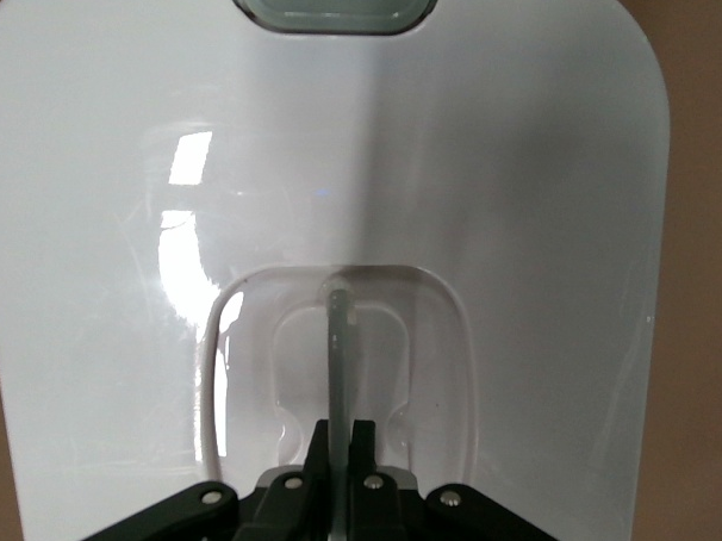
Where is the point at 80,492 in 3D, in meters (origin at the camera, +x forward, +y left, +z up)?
(0.205, 0.124, -0.098)

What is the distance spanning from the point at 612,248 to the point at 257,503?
0.601 ft

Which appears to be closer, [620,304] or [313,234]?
[313,234]

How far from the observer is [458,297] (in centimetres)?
20.4

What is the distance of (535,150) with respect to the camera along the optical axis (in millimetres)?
194

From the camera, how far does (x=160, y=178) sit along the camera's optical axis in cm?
18.6

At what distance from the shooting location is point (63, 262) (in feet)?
0.62

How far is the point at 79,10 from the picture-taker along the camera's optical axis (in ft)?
0.56

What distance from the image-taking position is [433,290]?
203 mm

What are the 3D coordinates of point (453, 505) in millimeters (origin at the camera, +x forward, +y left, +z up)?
(105, -21, -55)

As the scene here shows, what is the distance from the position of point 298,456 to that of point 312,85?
0.16 meters

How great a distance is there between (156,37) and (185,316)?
109 millimetres

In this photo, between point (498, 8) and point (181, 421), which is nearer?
point (498, 8)

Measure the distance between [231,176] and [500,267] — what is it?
0.12 meters

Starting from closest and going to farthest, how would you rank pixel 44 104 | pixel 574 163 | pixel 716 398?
pixel 44 104, pixel 574 163, pixel 716 398

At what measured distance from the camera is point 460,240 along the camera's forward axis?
20.0 cm

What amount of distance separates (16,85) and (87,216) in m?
0.05

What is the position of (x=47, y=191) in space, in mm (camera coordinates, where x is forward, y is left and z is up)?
(183, 123, 31)

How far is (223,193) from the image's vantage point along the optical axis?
7.43 inches

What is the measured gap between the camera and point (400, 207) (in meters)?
0.20

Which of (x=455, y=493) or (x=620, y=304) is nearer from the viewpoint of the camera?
(x=455, y=493)

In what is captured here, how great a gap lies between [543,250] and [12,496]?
261 mm

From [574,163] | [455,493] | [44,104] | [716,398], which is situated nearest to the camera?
[455,493]
